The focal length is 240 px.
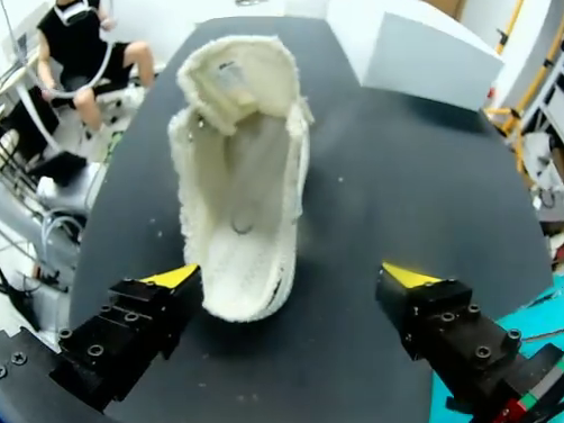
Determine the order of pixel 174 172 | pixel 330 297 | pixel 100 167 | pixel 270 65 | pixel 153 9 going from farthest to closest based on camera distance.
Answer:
1. pixel 153 9
2. pixel 100 167
3. pixel 174 172
4. pixel 330 297
5. pixel 270 65

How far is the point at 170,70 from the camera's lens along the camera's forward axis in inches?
13.90

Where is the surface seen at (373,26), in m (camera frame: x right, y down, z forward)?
(0.137, -0.275, 0.259)

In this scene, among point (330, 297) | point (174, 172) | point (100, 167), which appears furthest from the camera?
point (100, 167)

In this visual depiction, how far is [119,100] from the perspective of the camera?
1.416 m

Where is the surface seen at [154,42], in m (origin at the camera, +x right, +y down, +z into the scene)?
(-0.948, -1.178, 1.211)

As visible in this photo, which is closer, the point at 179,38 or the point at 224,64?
the point at 224,64

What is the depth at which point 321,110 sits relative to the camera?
0.301 meters

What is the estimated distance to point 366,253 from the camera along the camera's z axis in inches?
8.36

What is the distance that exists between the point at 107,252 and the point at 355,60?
0.472 metres

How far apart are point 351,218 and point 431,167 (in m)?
0.149

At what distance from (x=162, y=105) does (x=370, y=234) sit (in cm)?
33.1

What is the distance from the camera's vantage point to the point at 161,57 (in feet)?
4.396

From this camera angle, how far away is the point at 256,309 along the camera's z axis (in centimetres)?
14.8

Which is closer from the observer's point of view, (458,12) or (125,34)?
(458,12)

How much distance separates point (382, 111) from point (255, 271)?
0.289m

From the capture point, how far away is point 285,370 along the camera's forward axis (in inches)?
6.41

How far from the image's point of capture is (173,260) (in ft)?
0.656

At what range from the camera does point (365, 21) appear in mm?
280

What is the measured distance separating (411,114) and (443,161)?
3.86 inches

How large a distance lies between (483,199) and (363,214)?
20.1 centimetres

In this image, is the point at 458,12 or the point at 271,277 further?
the point at 458,12

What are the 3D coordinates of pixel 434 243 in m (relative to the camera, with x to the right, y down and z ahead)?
(0.162, 0.039, 0.217)
